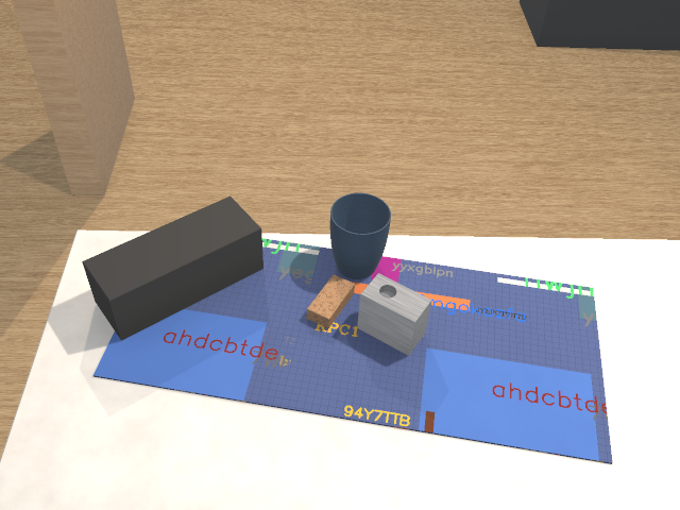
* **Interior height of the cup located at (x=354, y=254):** 0.083 m
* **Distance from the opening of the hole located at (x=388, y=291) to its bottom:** 0.011 m
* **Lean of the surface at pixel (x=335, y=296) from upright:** 89 degrees
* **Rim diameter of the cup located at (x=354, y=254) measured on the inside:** 0.068 m
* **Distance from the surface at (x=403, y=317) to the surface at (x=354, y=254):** 0.109 m
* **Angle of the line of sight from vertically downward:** 43 degrees
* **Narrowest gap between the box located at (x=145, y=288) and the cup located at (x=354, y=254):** 0.081 m
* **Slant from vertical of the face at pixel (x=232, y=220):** 90 degrees
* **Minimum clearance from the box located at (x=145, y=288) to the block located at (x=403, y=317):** 0.144 m
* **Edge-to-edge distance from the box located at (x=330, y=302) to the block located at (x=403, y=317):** 0.027 m
